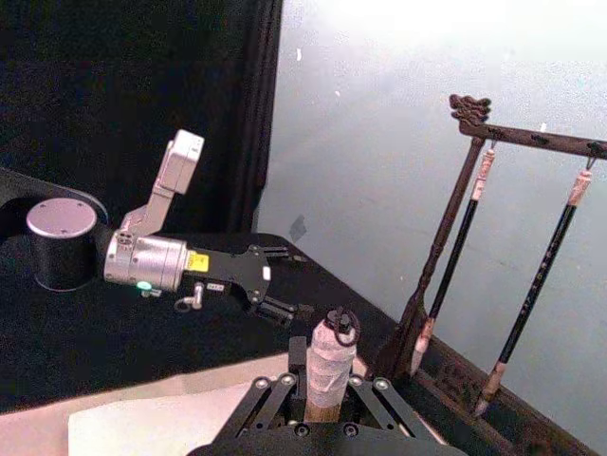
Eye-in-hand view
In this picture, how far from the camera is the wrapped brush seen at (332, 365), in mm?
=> Looks like 112 mm.
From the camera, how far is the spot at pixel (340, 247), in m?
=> Close to 0.814 m.
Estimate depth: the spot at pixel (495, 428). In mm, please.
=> I'd estimate 361 mm.
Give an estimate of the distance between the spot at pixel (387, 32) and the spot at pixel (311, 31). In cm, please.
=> Somewhere around 25.7 cm.
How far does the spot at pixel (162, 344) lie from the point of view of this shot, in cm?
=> That's 49.0 cm.
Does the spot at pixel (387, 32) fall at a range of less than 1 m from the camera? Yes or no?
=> Yes.
